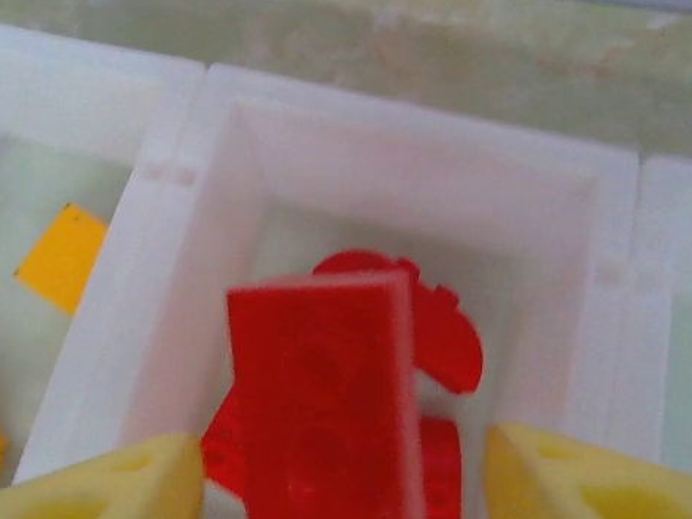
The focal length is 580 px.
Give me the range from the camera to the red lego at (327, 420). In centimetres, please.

8.0 centimetres

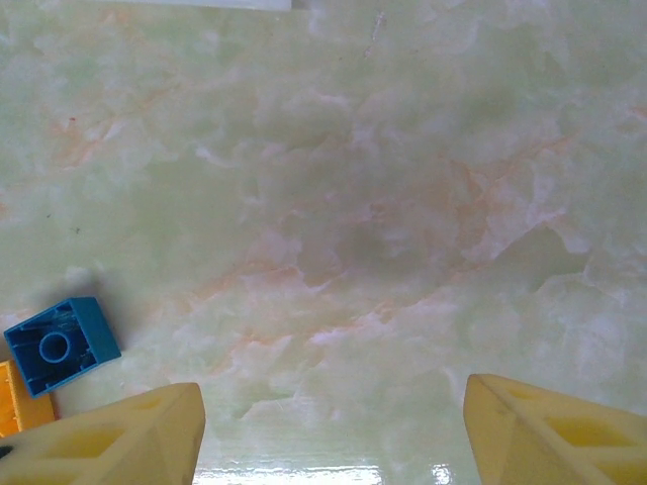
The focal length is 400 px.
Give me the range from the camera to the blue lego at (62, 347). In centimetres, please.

17.4 centimetres

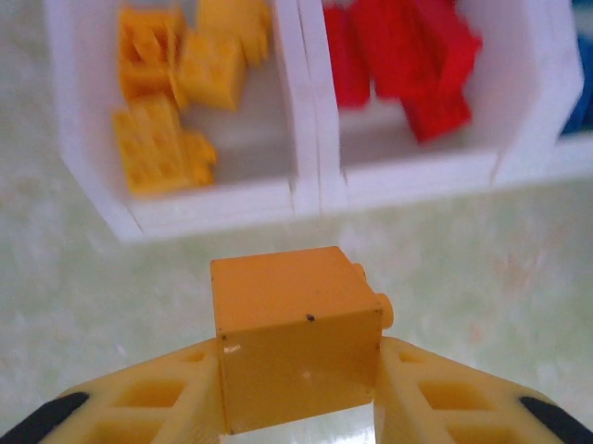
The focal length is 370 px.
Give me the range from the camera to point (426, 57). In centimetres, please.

21.0 centimetres

